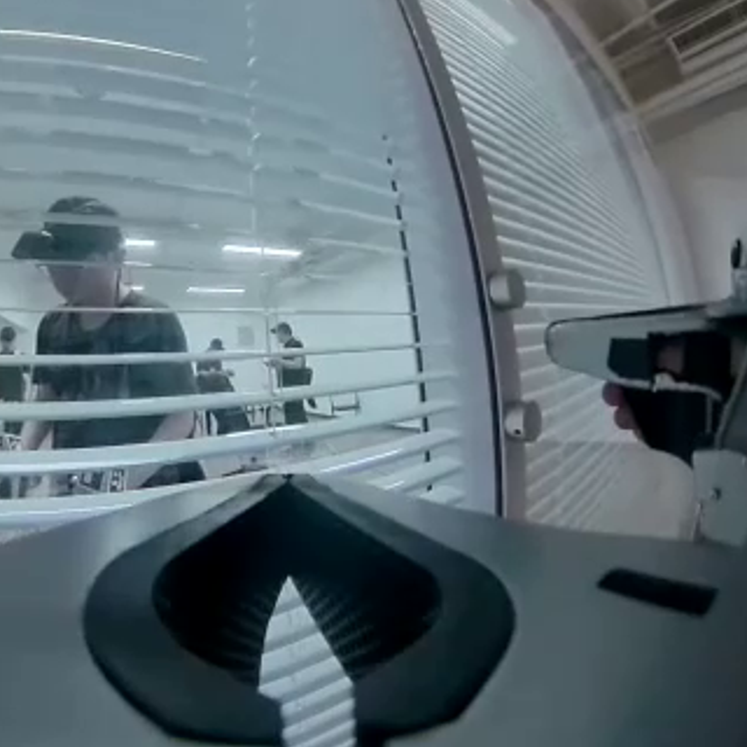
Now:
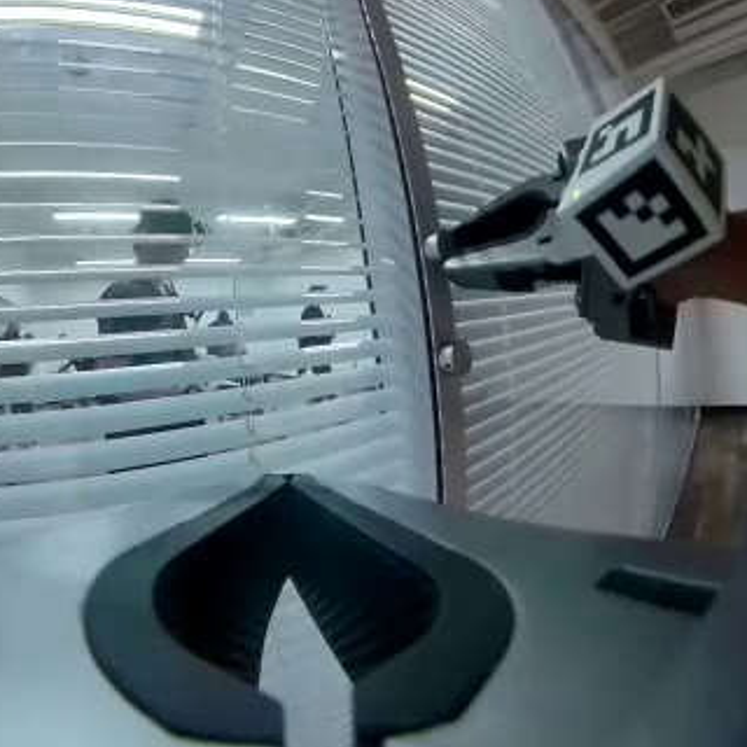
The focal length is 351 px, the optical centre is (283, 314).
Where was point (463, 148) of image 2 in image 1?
[502, 183]
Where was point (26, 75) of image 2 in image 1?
[30, 87]
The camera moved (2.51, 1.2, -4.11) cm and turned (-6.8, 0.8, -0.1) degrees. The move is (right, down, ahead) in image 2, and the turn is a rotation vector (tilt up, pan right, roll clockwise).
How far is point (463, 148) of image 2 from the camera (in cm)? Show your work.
Match in image 1: (502, 183)
Lens distortion: too large to triangulate
Depth ≈ 35.5 cm
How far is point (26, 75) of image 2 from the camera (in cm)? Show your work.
Match in image 1: (30, 87)
Lens distortion: too large to triangulate
Depth ≈ 18.1 cm
